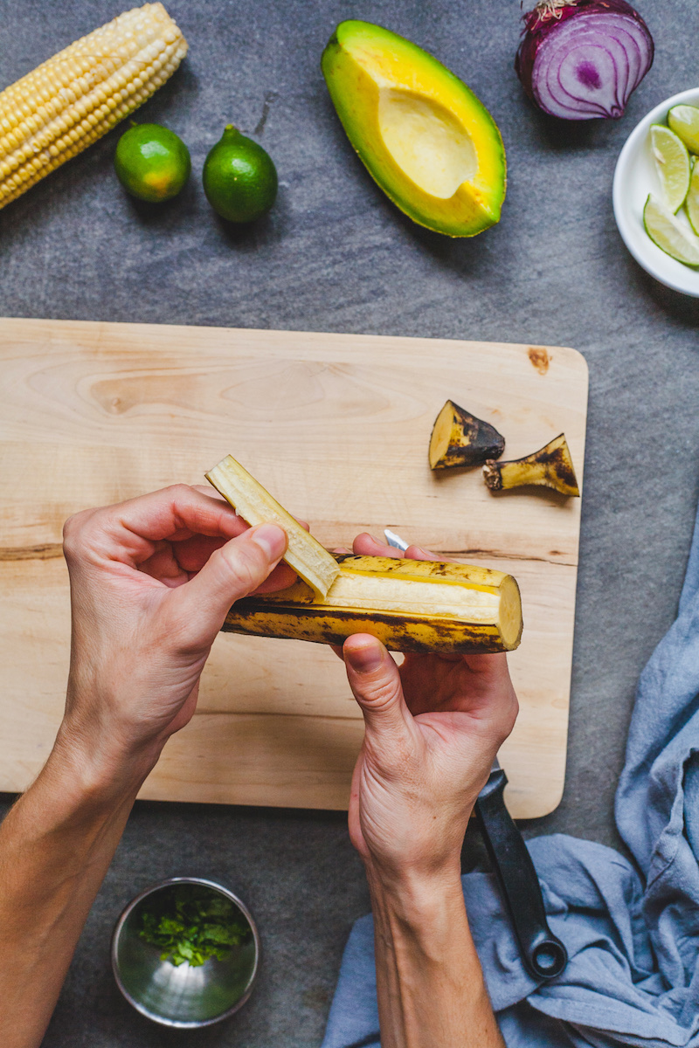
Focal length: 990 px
object width the avocado half at (417, 129): 3.1 inches.
dist the green lime at (239, 177) to the small metal bowl at (183, 980): 19.4 inches.
the small metal bowl at (183, 980) measured width: 3.6 inches.
the avocado half at (417, 129) max extent: 6.0 inches.
the green lime at (239, 177) width (real): 1.8 inches.
